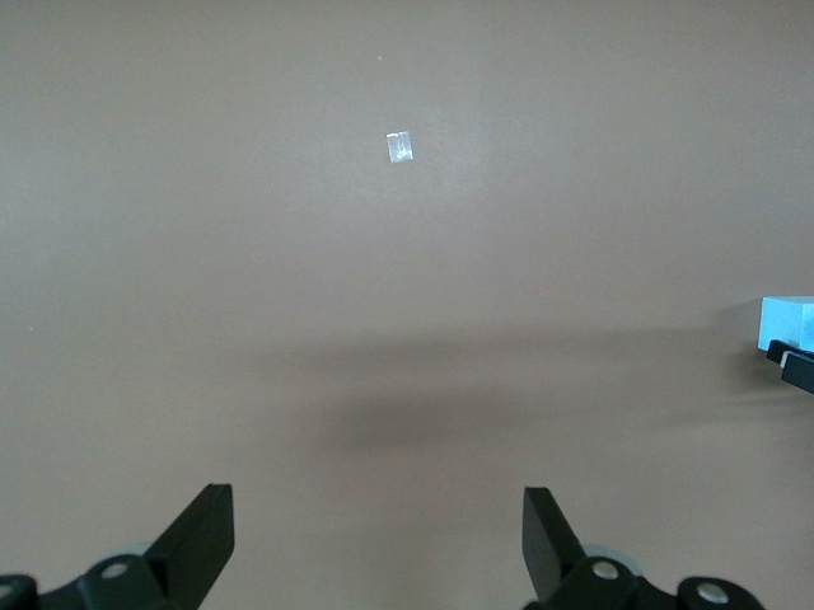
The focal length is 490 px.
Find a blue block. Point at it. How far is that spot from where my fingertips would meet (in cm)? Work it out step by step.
Where the fingertips would meet: pixel (380, 496), depth ≈ 16.4 cm
Blue block: pixel (786, 317), depth ≈ 51.9 cm
Forward = object depth - fingertip depth = 51.9 - 16.4 = 35.5 cm
Right of the fingertips ≈ 40.9 cm
Down from the fingertips ≈ -5.5 cm
Distance = √(forward² + right² + down²) = √(35.5² + 40.9² + (-5.5)²) = 54.4 cm
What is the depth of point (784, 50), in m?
0.504
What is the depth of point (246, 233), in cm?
55.0
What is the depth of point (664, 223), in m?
0.536
